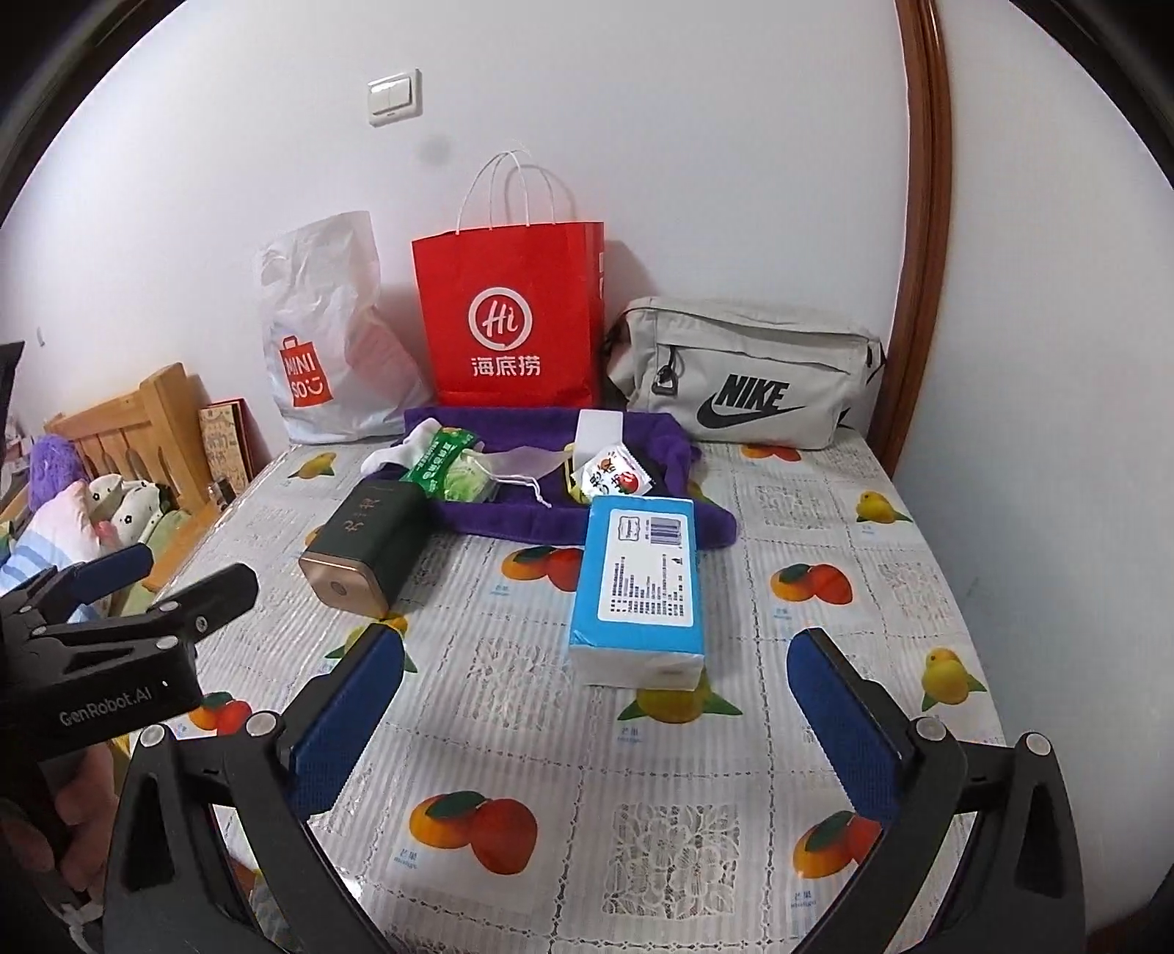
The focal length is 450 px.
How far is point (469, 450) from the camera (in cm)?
48.5
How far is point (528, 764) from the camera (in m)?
0.260
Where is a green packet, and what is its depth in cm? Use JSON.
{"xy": [446, 472], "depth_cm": 46.3}
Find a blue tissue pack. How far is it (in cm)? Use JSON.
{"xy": [637, 601], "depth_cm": 30.2}
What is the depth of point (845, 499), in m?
0.484
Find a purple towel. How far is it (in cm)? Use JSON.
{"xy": [515, 514], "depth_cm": 42.0}
